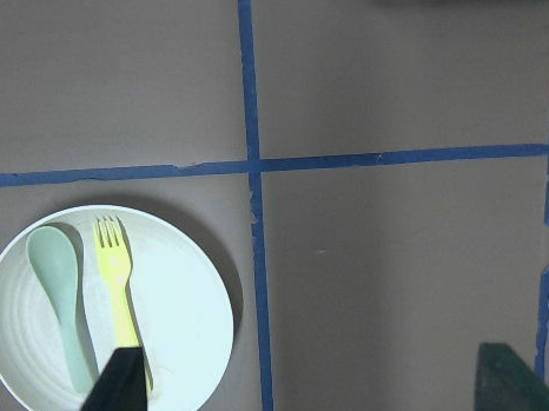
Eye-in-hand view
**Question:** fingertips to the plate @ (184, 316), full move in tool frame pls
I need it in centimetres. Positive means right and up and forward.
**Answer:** [-8.9, -9.7, 28.6]

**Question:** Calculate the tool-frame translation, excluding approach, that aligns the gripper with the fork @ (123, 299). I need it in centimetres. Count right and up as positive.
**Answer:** [-13.8, -8.0]

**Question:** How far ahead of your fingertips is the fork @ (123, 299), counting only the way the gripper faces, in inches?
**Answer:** 10.9

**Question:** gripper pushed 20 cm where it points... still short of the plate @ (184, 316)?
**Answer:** Yes.

